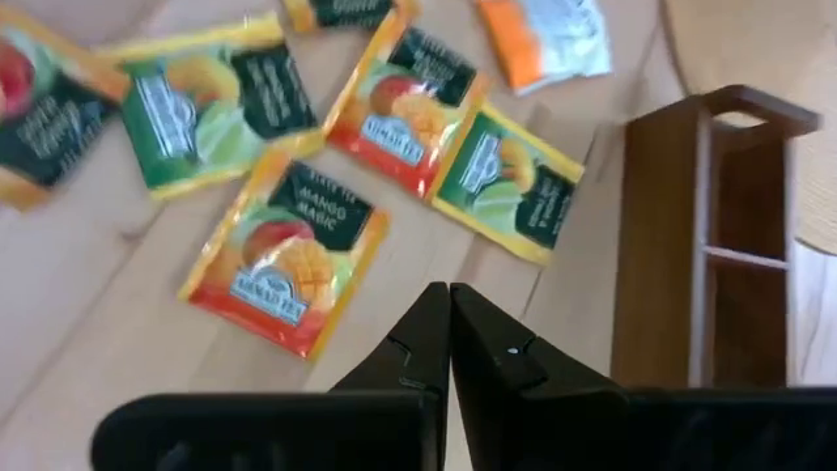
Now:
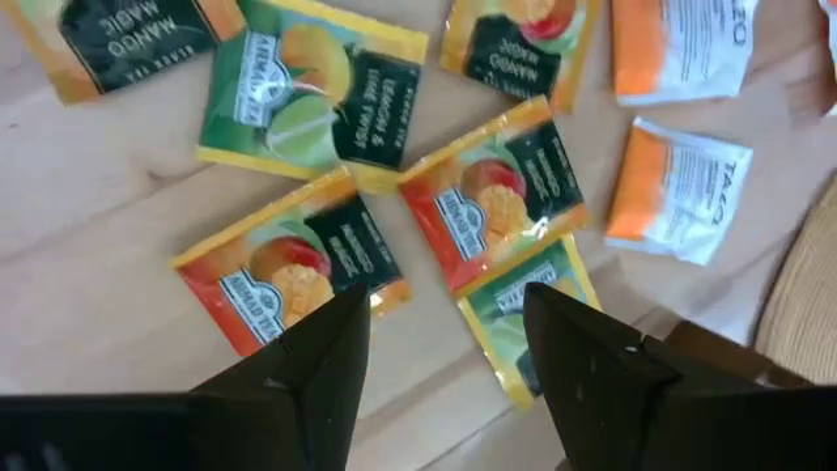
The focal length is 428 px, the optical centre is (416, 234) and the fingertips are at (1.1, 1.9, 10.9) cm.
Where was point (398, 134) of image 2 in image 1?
[299, 98]
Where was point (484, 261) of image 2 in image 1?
[431, 158]
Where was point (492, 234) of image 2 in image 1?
[422, 134]
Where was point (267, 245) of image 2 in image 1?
[249, 240]
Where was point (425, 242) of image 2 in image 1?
[375, 170]
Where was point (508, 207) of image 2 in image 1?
[420, 107]
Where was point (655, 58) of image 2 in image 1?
out of view
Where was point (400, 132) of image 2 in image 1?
[300, 96]
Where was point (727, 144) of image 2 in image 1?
out of view
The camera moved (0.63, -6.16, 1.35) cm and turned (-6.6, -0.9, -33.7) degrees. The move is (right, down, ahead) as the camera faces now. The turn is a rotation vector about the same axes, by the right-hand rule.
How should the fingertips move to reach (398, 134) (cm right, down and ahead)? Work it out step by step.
Same point in image 1: (299, 98)
Lens distortion: small
Without the rotation = (299, 98) rotated by (6.6, 0.9, 33.7) degrees = (414, 1)
Disparity in y = 1 - 134 = -133 px
Pixels from centre = 1 - 234 = -233 px
Depth = (focal length * move down - pixels from centre * move ahead) / disparity = (428 * (-6.16) - (-233) * 1.35) / (-133) = (-2636.48 - (-314.55)) / (-133) = -2321.93 / (-133) = 17.5 cm
Right of the camera = (x - centre x) * depth / focal length = (398 - 416) * 17.5 / 428 = -0.7 cm
Down from the camera = (y - centre y) * depth / focal length = (134 - 234) * 17.5 / 428 = -4.1 cm
Offset = (right, down, depth) - fingertips = (-0.7, -4.1, 17.5) - (1.1, 1.9, 10.9) = (-1.8, -6.0, 6.6) cm
Between the fingers? no
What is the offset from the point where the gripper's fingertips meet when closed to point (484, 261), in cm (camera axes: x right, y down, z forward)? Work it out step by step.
Same point in image 1: (431, 158)
Lens distortion: small
Without the rotation = (431, 158) rotated by (6.6, 0.9, 33.7) degrees = (493, 132)
Disparity in y = 132 - 261 = -129 px
Pixels from centre = 132 - 234 = -102 px
Depth = (focal length * move down - pixels from centre * move ahead) / disparity = (428 * (-6.16) - (-102) * 1.35) / (-129) = (-2636.48 - (-137.7)) / (-129) = -2498.78 / (-129) = 19.4 cm
Right of the camera = (x - centre x) * depth / focal length = (484 - 416) * 19.4 / 428 = 3.1 cm
Down from the camera = (y - centre y) * depth / focal length = (261 - 234) * 19.4 / 428 = 1.2 cm
Offset = (right, down, depth) - fingertips = (3.1, 1.2, 19.4) - (1.1, 1.9, 10.9) = (2.0, -0.7, 8.5) cm
Between the fingers? no
